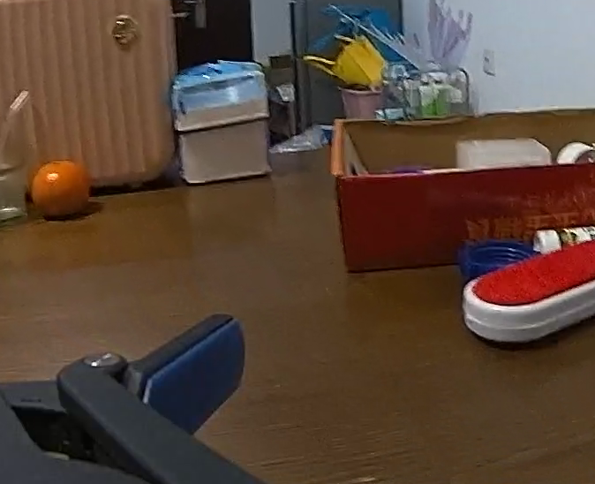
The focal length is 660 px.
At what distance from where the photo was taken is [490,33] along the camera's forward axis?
6.788ft

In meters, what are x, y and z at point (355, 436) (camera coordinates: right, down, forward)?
(0.024, 0.090, 0.298)

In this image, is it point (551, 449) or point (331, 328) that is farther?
point (331, 328)

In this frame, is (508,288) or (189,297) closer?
(508,288)

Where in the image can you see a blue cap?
(489, 253)

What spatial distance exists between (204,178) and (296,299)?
1.106ft

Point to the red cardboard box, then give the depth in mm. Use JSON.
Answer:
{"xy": [530, 200], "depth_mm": 445}

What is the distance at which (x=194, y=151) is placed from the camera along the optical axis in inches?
28.84

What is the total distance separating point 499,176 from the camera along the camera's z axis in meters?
0.439

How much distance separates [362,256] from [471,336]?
0.122 m

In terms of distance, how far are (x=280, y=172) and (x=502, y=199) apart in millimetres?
373

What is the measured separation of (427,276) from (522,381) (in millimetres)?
149

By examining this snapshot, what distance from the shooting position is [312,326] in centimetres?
40.7

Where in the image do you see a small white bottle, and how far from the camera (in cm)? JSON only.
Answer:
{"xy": [583, 238], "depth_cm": 41.9}

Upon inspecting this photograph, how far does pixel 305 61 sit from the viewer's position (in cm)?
308.3

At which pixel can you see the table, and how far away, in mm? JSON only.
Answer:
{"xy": [371, 418], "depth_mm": 310}

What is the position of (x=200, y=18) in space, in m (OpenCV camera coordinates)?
(-0.788, -1.657, 4.825)

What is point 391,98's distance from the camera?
8.293 feet

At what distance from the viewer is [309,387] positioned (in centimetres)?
34.3

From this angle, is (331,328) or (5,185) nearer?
(331,328)

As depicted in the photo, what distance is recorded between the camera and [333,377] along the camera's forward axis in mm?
348
